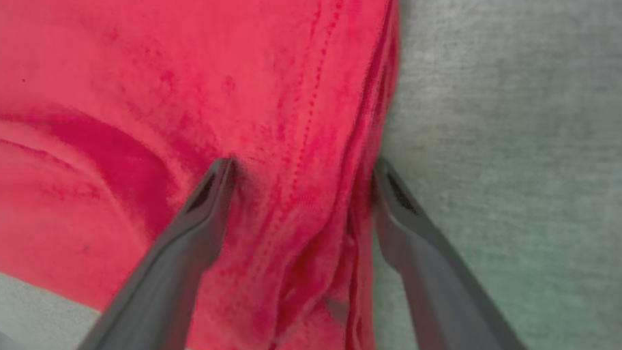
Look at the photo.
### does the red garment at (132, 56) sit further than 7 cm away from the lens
yes

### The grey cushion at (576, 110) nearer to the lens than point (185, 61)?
yes

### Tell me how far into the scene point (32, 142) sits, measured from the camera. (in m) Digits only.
0.134

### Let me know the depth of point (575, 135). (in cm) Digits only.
8.0

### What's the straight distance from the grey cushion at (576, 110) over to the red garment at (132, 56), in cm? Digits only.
13.7

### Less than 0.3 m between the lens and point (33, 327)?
yes

